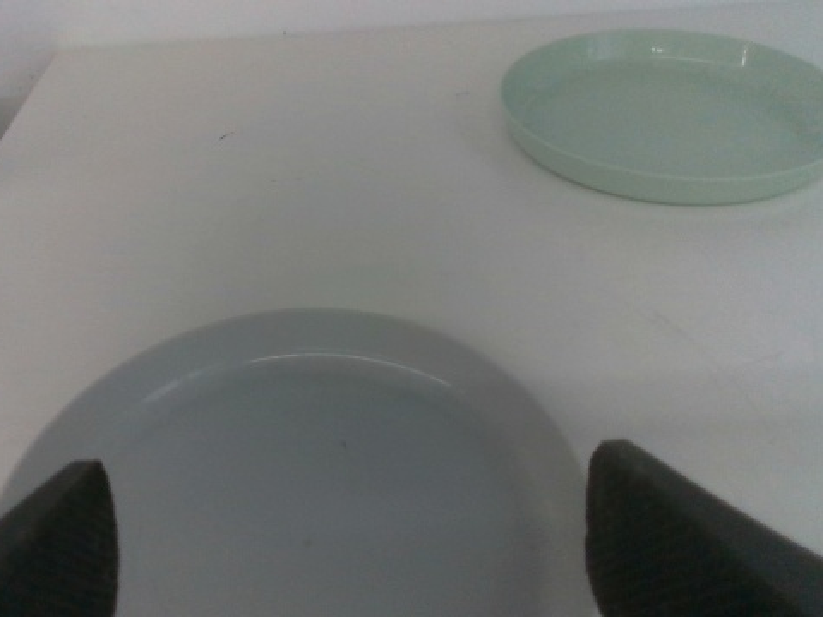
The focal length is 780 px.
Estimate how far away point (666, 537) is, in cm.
9.3
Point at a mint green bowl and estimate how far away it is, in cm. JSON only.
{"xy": [676, 112], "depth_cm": 47.3}
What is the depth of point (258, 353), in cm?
31.2
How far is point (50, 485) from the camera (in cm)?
10.5
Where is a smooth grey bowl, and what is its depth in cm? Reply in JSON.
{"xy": [297, 455], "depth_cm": 27.6}
